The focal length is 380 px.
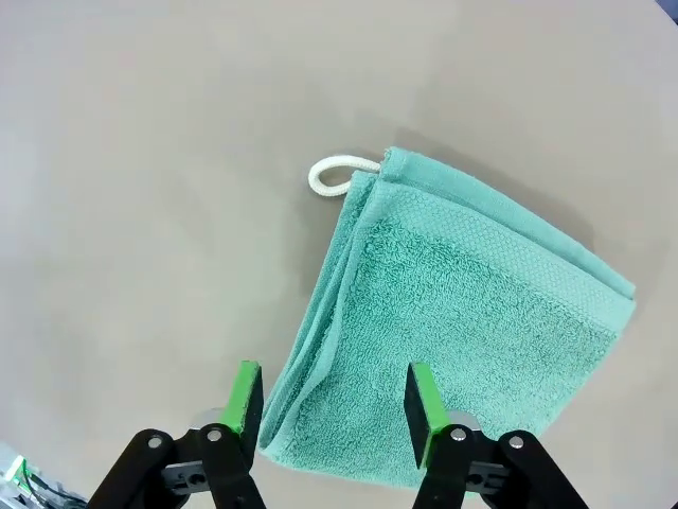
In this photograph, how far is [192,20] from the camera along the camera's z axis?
0.153 meters

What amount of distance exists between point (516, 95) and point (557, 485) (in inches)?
6.69

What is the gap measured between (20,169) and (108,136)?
0.260 feet

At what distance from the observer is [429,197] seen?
0.518 feet

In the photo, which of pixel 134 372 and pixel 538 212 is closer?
pixel 538 212

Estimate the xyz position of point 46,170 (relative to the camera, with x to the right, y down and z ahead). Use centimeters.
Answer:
(-17.8, -5.6, 17.7)

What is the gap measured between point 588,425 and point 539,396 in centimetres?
11.3

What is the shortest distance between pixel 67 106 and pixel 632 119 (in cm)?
32.6

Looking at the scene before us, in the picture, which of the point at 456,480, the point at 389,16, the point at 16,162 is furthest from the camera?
the point at 16,162

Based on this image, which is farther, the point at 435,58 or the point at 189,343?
the point at 189,343

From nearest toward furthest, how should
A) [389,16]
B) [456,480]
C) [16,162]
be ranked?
[456,480] < [389,16] < [16,162]

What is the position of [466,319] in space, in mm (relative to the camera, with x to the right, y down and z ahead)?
(61, 27, 176)

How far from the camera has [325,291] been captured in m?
0.181

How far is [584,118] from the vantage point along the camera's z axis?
0.545 feet

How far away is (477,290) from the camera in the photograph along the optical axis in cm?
16.9

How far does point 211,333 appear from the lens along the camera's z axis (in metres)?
0.211

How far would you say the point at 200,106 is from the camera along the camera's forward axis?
16.9 centimetres

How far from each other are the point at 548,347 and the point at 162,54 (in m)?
0.249

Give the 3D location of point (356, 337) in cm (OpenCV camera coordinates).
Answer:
(0.8, 3.6, 18.2)

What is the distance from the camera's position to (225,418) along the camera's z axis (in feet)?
0.323

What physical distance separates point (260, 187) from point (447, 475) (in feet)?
0.494

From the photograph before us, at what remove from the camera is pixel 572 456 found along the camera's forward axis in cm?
25.2

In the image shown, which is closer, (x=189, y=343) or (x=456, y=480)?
(x=456, y=480)
